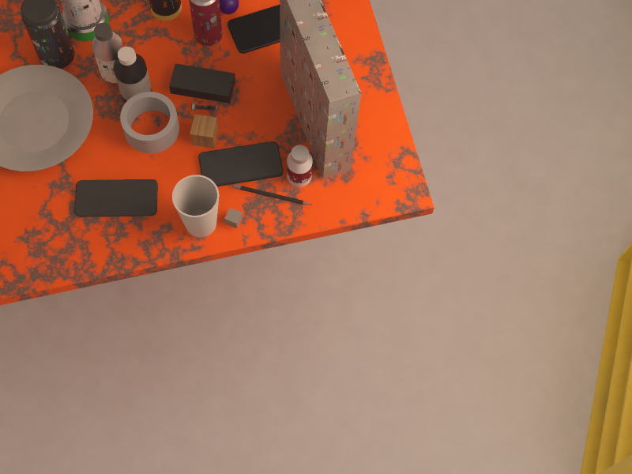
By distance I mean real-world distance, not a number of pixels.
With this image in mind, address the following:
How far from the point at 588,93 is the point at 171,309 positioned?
4.192ft

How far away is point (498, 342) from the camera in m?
2.456

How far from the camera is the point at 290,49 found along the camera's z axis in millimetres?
1681

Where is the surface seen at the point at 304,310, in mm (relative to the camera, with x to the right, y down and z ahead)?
(-29, 184, 2473)

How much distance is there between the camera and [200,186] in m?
1.662

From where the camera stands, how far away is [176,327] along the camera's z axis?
96.34 inches

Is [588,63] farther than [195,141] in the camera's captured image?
Yes

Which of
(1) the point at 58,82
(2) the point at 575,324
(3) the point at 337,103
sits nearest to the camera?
(3) the point at 337,103

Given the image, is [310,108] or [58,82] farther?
[58,82]

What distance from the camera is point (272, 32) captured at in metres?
1.871

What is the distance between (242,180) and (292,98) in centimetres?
18.3

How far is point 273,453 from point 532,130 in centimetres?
110.7

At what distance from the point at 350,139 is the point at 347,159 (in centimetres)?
7.6

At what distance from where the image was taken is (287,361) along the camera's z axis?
2422 millimetres

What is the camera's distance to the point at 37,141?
1.774m

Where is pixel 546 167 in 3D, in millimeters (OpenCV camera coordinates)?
(613, -184, 2645)

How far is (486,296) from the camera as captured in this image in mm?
2501
